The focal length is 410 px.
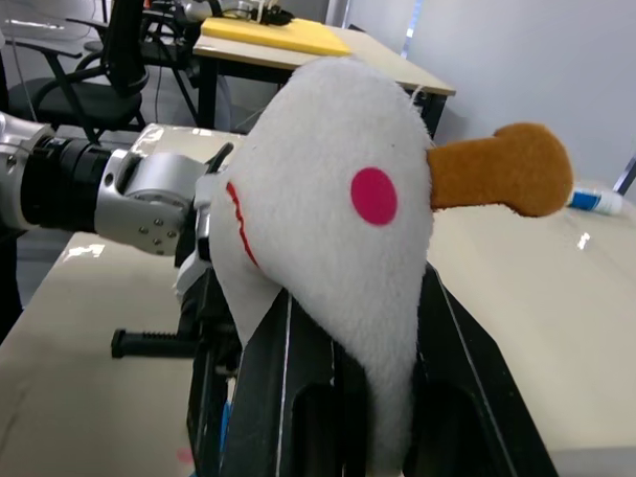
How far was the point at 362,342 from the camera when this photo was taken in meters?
0.061

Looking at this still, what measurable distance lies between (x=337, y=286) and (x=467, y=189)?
2.7cm

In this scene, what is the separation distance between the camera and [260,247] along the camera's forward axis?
7.0 cm

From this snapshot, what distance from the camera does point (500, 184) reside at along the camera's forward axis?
6.5 cm

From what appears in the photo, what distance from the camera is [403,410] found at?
62 millimetres

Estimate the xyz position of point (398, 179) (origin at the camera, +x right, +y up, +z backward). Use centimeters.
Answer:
(1.3, 1.0, -6.8)

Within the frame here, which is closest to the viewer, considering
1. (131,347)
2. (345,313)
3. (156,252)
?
(345,313)

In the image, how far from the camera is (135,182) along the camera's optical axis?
255 mm

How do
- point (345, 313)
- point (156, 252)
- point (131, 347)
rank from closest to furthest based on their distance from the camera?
point (345, 313) → point (131, 347) → point (156, 252)

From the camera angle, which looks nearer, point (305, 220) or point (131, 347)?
point (305, 220)

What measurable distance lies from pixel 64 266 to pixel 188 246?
0.191 metres

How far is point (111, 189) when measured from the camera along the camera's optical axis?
24.9cm

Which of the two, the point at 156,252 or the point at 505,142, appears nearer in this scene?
the point at 505,142

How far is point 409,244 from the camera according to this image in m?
0.066

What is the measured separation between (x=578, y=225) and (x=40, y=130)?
708mm

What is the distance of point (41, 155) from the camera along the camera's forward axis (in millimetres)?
245

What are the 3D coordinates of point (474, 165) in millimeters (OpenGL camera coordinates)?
(25, 12, -67)

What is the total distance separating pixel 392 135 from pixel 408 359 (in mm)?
37

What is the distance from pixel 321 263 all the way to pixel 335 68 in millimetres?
40

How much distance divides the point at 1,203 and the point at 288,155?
246 mm

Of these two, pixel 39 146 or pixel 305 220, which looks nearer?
pixel 305 220

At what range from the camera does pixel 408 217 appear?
0.219 ft

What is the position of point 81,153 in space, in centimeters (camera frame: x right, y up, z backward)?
(-14.8, 5.3, -25.4)
